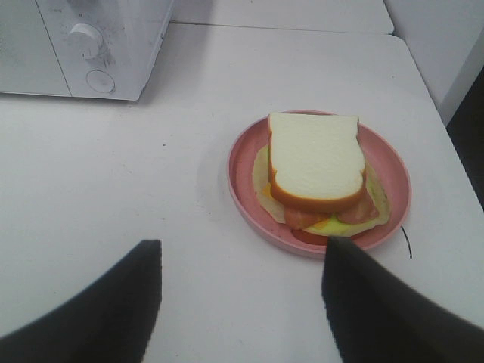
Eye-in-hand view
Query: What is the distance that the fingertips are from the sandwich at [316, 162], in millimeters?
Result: 296 mm
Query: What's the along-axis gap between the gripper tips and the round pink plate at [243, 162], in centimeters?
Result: 31.9 cm
